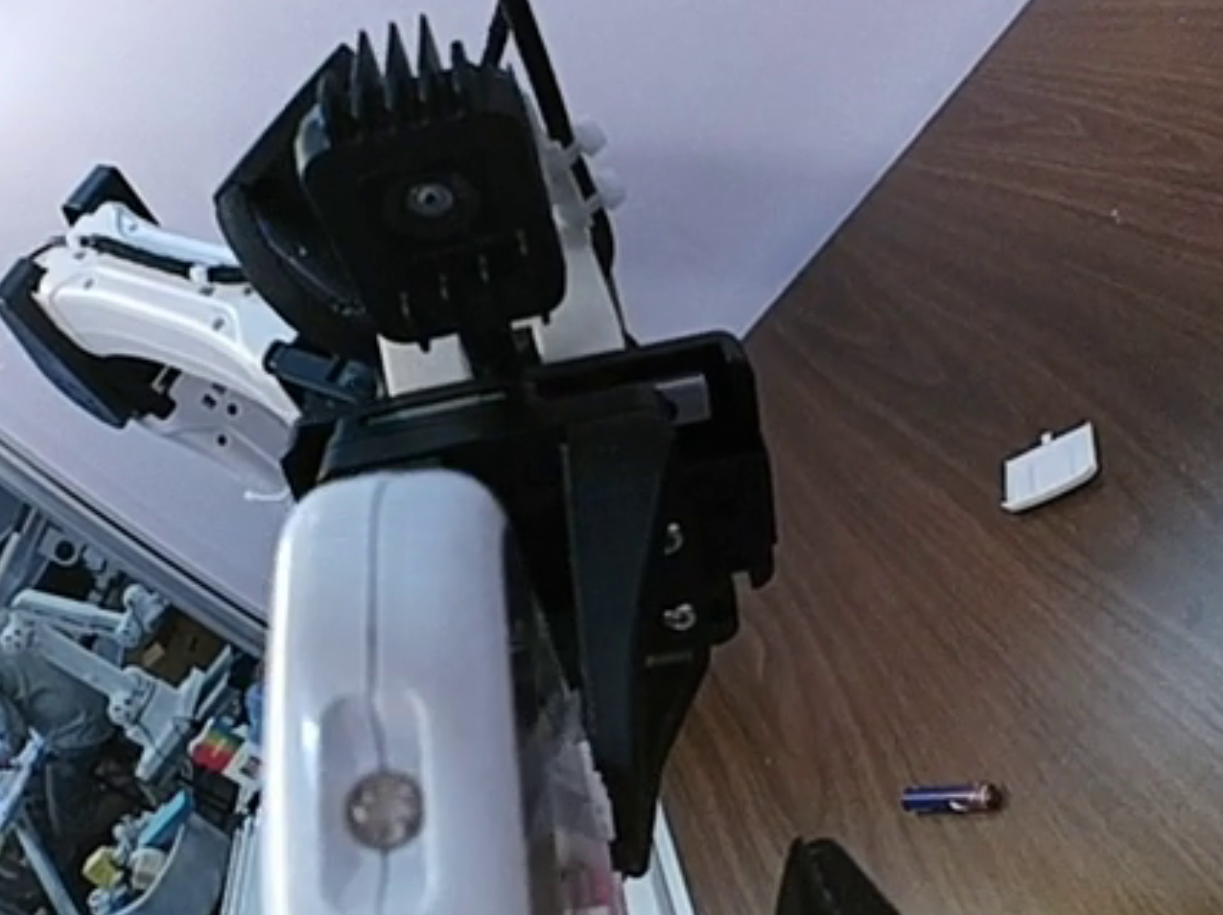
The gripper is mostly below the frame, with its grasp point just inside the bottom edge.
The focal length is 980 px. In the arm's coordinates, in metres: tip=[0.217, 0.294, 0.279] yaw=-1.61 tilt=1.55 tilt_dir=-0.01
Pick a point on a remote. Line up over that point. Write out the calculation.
Remote: at (404, 778)
Spot straight below the gripper: below the image
Gap right in the image ≈ 0.015 m
Gap up in the image ≈ -0.011 m (as if seen from straight overhead; perspective puts the point's pixel above the landing spot)
Image right, in the arm's axes = (cos(yaw), sin(yaw)) = (cos(-1.61), sin(-1.61)) = (-0.039, -0.999)
Image up, in the arm's axes = (-sin(yaw), cos(yaw)) = (0.999, -0.039)
Move = gap right × image right + gap up × image up = 0.015 × (-0.039, -0.999) + (-0.011) × (0.999, -0.039) = (-0.012, -0.015) m
Target = tip + move = (0.217, 0.294) + (-0.012, -0.015) = (0.205, 0.279) m
Distance to move = √((-0.012)² + (-0.015)²) = 0.019 m
Lined up before moving (within 0.02 m)? 0.019 < 0.02, so yes
